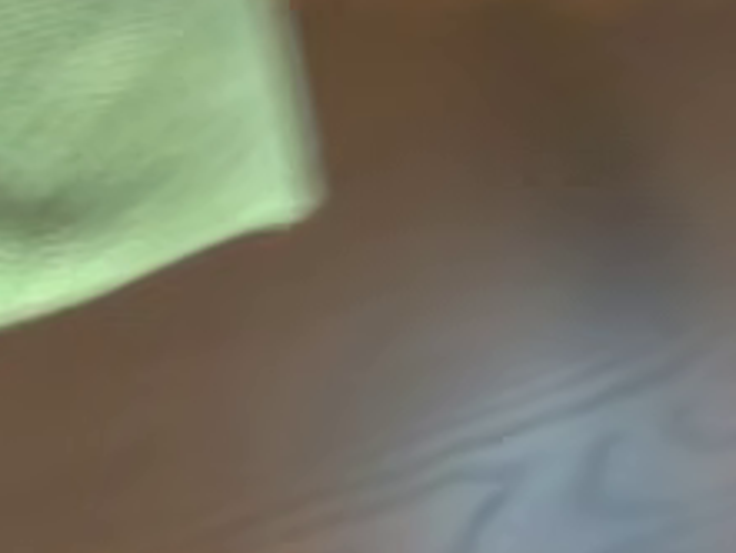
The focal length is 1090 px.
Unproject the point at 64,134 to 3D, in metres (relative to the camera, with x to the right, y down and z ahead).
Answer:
(-0.063, -0.029, 0.220)

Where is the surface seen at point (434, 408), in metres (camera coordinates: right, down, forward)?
(0.023, 0.048, 0.391)

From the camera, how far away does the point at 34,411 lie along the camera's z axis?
274 mm

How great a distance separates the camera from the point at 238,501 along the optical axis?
328 millimetres

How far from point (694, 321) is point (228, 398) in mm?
281

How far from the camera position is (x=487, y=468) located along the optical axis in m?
0.417

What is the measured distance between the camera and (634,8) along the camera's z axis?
456 millimetres

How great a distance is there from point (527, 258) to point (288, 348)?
12.5 centimetres

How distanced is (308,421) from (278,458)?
0.016m

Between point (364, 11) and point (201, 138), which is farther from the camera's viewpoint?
point (364, 11)

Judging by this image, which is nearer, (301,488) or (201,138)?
(201,138)

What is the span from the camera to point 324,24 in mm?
332

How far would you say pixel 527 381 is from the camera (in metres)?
0.431

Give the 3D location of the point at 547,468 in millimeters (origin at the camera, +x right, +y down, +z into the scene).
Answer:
(72, 79, 447)

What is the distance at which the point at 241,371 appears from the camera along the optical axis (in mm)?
324

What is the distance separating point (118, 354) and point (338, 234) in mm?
88

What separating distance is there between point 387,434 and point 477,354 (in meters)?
0.053

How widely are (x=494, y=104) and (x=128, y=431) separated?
183mm

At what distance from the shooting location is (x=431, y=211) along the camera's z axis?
14.88 inches

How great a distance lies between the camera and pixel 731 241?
540 millimetres
